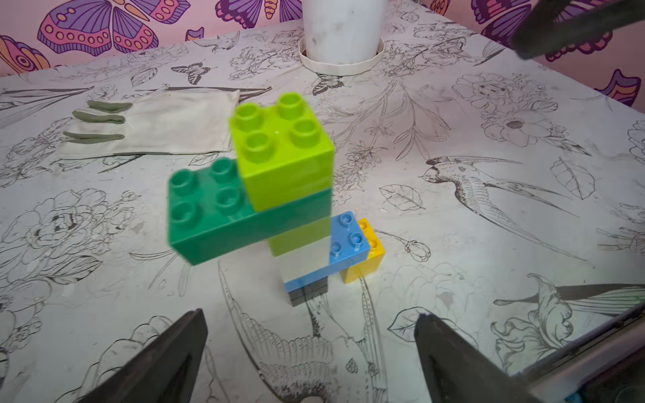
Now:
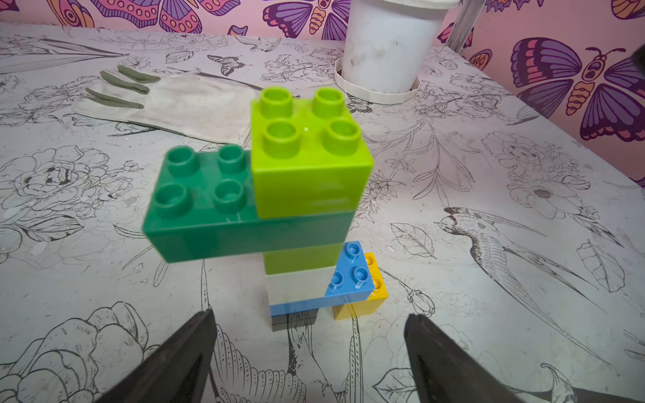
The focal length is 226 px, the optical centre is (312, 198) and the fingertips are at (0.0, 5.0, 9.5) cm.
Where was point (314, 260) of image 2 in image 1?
[311, 235]
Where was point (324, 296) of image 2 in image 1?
[329, 264]
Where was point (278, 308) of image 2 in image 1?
[293, 284]
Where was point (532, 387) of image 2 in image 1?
[522, 295]
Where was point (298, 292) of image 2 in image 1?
[306, 265]
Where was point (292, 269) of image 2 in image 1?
[294, 247]
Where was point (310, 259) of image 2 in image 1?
[307, 235]
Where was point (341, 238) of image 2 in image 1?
[328, 212]
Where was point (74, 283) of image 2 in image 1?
[109, 311]
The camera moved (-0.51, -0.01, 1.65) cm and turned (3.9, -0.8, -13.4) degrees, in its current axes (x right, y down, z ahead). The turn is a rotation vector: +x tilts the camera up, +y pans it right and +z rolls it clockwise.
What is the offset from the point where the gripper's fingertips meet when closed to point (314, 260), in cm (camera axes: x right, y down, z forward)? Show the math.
In image 1: (311, 235)
Lens distortion: small
Without the rotation = (311, 235) rotated by (-3.9, 0.8, 13.4) degrees = (304, 250)
Shift in x = 304 - 314 = -10 px
Pixels from centre = 304 - 312 = -8 px
Depth = (focal length * move right - pixels from centre * move ahead) / shift = (226 * (-0.51) - (-8) * 1.65) / (-10) = (-115.26 - (-13.2)) / (-10) = -102.06 / (-10) = 10.2 cm
Right of the camera ~ 0.1 cm
Down from the camera ~ 2.6 cm
Offset = (right, down, depth) - fingertips = (0.1, 2.6, 10.2) - (0.0, 5.0, 9.5) = (0.1, -2.4, 0.7) cm
Would closing now pinch that exact spot? no
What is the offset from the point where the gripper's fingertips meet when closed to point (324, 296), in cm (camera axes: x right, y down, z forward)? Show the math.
In image 1: (329, 264)
Lens distortion: small, but non-square pixels can throw off triangulation
Depth by eye ~ 12.8 cm
Right of the camera ~ 0.7 cm
Down from the camera ~ 5.2 cm
Offset = (right, down, depth) - fingertips = (0.7, 5.2, 12.8) - (0.0, 5.0, 9.5) = (0.7, 0.2, 3.3) cm
Would closing now pinch that exact spot? no
